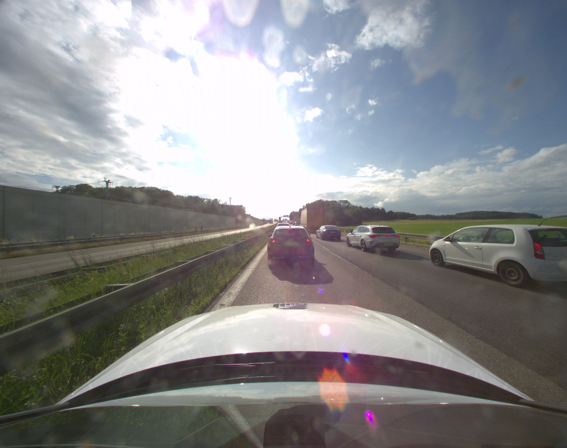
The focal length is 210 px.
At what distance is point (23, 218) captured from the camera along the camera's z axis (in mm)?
20313

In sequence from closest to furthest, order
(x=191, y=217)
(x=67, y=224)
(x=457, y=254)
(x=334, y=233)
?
(x=457, y=254), (x=334, y=233), (x=67, y=224), (x=191, y=217)

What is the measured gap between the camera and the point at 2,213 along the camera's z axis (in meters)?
18.7

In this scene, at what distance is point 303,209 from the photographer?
128 ft

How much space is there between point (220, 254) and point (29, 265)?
1142cm

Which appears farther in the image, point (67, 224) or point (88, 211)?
point (88, 211)

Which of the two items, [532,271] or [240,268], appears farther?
[240,268]

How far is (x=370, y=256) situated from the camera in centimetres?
943

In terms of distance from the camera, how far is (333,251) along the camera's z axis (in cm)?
1160

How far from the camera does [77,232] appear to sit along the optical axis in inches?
1006

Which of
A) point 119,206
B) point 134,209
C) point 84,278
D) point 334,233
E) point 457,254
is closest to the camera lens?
point 84,278

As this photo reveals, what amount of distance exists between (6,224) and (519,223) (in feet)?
112

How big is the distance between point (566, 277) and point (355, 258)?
18.0 ft

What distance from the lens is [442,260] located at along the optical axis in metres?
7.24

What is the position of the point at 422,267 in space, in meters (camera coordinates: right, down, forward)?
(4.54, 1.48, 7.13)

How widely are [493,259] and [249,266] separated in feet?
23.5

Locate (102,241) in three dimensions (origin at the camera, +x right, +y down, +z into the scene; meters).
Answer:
(-19.06, 1.91, 21.86)

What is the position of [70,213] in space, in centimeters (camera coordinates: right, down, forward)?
(-2534, -104, 2472)

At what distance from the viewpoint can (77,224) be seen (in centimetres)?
2561

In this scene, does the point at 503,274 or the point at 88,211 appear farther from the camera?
the point at 88,211

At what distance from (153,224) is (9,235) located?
2124 centimetres

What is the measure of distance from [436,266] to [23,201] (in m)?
33.2

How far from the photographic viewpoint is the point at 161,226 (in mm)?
42826
